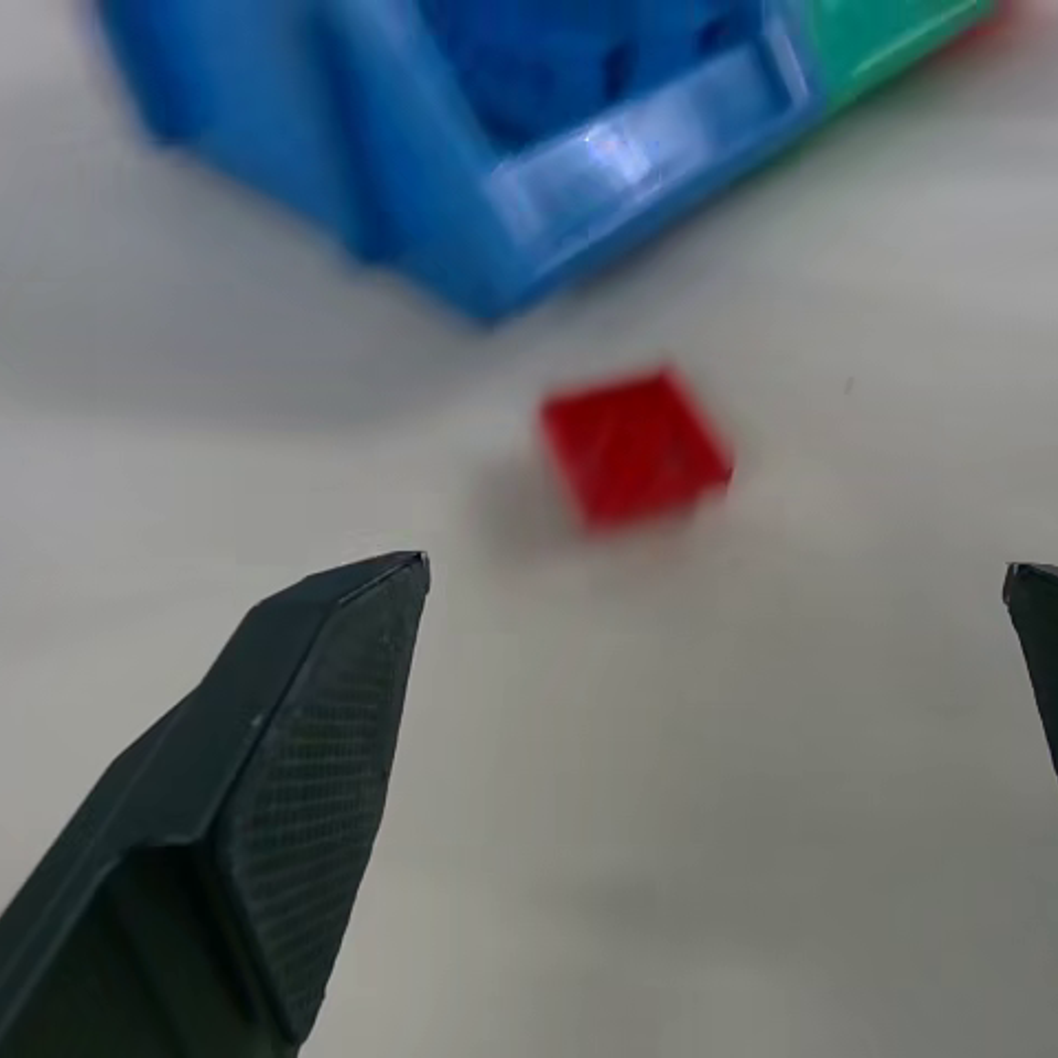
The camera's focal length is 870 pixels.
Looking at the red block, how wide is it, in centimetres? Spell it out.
three centimetres
